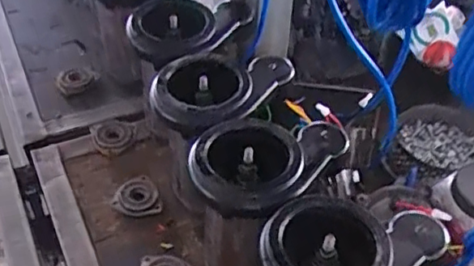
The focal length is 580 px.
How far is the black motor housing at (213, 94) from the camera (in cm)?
69.4
